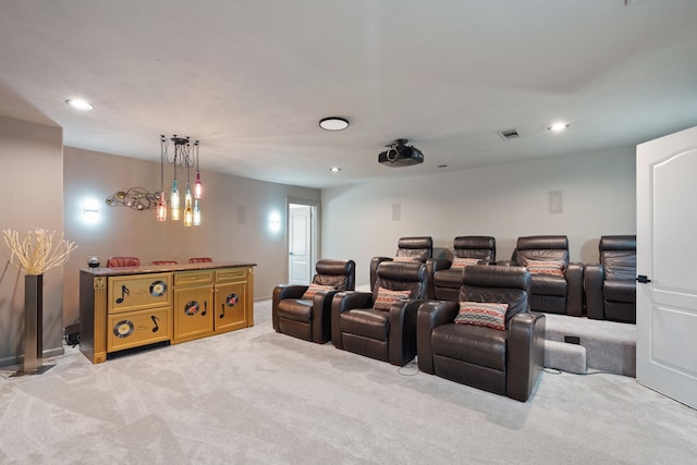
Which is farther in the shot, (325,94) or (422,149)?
(422,149)

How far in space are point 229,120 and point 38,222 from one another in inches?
92.1

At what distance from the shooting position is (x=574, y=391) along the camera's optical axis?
276 cm

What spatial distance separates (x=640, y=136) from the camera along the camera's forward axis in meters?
4.09

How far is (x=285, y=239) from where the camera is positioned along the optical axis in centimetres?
727

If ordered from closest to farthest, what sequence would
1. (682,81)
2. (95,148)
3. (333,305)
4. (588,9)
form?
(588,9), (682,81), (333,305), (95,148)

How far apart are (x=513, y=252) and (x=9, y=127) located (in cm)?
677

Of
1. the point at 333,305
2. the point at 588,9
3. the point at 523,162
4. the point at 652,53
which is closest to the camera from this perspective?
the point at 588,9

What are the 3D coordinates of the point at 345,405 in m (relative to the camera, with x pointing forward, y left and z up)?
(2.52, 0.02, -1.34)

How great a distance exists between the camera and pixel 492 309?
10.0 ft

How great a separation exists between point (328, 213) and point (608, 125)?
18.5 feet

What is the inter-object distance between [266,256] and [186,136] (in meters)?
3.40

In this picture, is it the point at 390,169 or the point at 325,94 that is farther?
the point at 390,169

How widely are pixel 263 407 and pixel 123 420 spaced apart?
0.95 metres

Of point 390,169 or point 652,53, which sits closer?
point 652,53

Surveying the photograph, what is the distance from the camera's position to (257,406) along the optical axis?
2.50 metres

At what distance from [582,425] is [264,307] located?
5.06 meters

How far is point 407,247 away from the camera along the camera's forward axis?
20.4 feet

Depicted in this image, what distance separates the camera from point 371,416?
7.75 feet

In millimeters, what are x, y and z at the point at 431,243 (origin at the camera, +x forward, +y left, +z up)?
(6023, -1539, -201)

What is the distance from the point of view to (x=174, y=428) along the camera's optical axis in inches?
87.1

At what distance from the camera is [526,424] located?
228cm

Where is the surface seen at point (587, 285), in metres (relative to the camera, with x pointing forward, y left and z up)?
(4.01, -2.94, -0.66)
